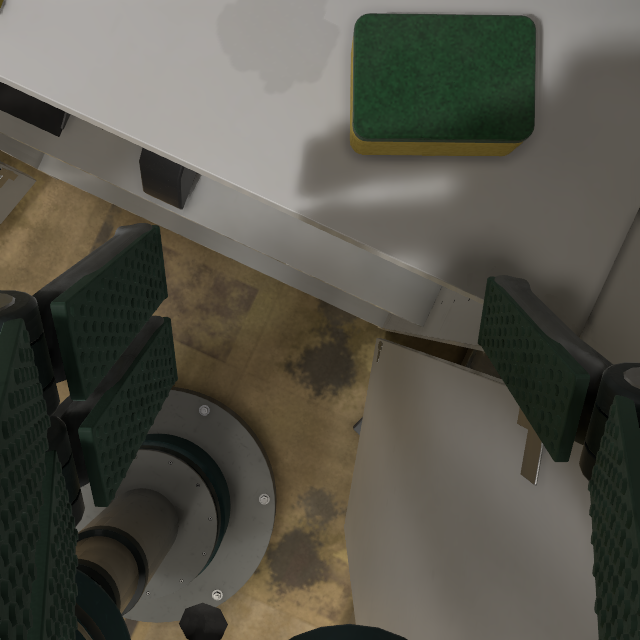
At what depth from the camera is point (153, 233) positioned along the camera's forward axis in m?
0.173

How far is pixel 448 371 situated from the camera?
1.783 feet

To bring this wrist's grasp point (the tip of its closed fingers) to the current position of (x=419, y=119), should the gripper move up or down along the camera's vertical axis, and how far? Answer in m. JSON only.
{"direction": "up", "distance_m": 0.107}

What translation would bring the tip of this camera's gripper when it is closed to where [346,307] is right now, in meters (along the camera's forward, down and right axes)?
(1.032, -0.031, 0.058)

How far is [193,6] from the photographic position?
0.305 metres

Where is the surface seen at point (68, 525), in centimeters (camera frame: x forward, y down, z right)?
(12.4, 4.8, -5.9)

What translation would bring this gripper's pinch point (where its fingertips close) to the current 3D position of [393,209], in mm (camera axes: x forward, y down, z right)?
(131, -67, 41)

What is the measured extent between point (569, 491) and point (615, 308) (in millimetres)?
100

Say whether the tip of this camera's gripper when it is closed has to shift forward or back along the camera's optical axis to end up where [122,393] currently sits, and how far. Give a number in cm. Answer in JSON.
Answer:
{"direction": "back", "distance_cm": 2.7}

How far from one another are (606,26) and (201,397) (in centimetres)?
111.4

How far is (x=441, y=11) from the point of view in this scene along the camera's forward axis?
30.6cm

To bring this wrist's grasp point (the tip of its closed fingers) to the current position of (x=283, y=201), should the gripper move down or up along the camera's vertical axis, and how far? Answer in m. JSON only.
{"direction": "up", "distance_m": 0.071}

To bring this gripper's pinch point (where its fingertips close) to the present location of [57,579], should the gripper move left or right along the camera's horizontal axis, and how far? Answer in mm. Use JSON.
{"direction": "left", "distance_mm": 51}

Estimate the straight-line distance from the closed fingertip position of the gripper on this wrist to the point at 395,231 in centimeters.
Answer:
14.8

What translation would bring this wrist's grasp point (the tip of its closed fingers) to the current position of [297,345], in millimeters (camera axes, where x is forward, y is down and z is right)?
(1130, 60, -58)

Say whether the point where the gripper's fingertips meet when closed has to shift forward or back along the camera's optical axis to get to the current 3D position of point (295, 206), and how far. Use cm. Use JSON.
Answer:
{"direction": "forward", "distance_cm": 13.1}

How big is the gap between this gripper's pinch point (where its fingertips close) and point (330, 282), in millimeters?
584

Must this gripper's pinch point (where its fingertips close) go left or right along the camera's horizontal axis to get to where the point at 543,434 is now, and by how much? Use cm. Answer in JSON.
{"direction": "right", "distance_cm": 5.7}

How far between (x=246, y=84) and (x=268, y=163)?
0.047 meters

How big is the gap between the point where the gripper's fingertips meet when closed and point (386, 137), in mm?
143
